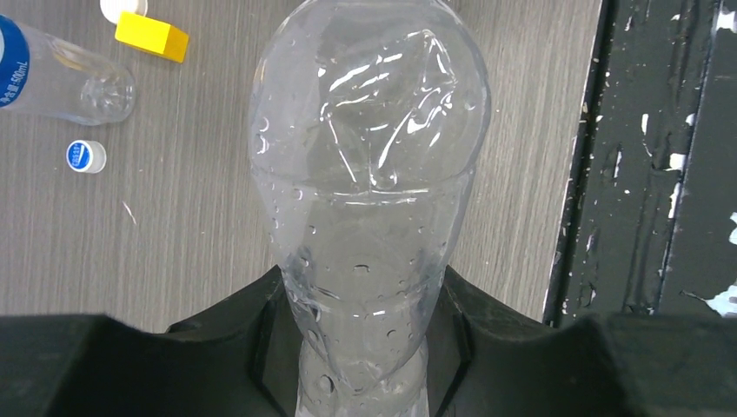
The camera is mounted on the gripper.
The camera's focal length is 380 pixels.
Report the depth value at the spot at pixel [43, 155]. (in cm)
36.9 centimeters.

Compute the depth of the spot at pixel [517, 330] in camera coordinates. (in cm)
6.8 centimeters.

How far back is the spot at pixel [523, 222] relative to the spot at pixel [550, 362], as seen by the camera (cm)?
23.5 centimeters.

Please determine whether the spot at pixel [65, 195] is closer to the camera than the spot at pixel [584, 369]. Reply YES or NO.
NO.

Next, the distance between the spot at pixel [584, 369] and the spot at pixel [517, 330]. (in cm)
2.8 centimeters.

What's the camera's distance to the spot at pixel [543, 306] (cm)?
28.2 centimeters.

